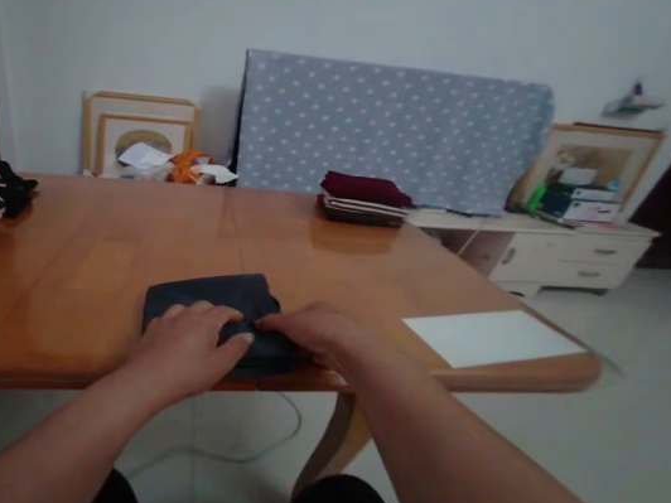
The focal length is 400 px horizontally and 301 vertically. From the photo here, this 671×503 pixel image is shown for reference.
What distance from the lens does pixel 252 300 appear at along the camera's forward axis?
1.622ft

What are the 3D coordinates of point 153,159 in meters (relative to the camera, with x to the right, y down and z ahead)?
(-0.760, -0.506, 1.510)

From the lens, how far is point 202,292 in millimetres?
482

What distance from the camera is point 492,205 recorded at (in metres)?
2.172

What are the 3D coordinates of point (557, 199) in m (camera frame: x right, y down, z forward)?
(1.061, -0.370, 2.319)

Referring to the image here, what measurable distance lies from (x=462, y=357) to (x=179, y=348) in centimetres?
35.8

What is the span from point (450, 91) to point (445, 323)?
1.441m

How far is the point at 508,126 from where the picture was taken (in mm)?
1866

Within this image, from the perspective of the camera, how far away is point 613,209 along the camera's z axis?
2389mm

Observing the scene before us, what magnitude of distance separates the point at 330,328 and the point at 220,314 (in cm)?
11.2

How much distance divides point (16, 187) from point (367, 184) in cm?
80.2

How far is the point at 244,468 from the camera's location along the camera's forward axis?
1075 millimetres

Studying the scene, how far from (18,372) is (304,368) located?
0.307 metres

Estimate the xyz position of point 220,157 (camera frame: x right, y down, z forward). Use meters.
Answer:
(-0.473, -0.514, 1.553)

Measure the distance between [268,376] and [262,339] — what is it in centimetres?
6.0

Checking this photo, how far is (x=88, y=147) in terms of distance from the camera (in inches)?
60.21

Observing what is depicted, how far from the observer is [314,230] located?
906 mm

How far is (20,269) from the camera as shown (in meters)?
0.506
